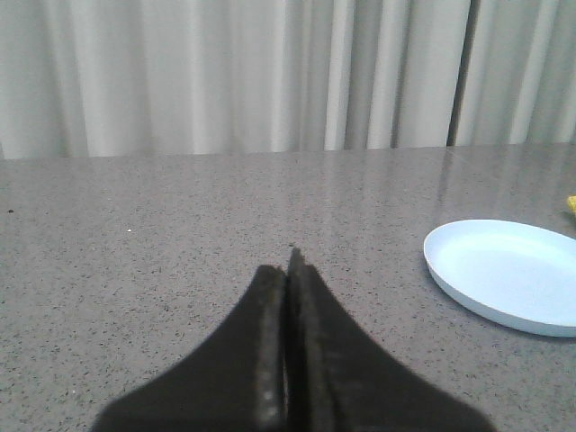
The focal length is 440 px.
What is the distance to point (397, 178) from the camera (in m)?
0.69

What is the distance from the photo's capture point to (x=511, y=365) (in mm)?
333

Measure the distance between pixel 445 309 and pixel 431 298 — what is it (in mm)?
18

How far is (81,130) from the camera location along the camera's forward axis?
75.7 centimetres

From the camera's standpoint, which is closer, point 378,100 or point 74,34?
point 74,34

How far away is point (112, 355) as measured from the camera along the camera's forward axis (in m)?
0.33

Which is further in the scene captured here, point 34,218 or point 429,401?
point 34,218

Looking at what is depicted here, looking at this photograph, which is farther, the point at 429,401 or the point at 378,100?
the point at 378,100

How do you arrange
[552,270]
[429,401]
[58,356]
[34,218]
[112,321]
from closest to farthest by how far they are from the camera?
[429,401], [58,356], [112,321], [552,270], [34,218]

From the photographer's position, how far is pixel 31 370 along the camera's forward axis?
0.32 meters

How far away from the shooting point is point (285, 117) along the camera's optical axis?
78.6cm

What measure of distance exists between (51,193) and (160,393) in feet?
2.08

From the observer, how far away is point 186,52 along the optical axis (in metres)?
0.72

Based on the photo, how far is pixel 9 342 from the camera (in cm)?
34.6

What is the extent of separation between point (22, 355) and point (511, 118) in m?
0.88

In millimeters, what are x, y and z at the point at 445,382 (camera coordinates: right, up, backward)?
(112, -133, -318)

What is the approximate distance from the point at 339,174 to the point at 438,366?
41.0cm

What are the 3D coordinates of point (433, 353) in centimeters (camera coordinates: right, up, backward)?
(11.2, -12.2, -34.4)

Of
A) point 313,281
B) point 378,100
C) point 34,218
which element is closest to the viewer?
point 313,281

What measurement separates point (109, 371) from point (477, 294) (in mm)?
320

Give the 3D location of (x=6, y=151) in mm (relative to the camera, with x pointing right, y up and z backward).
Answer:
(-463, 73, -730)

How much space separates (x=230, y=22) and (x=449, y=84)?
409mm

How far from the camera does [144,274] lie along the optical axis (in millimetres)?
435
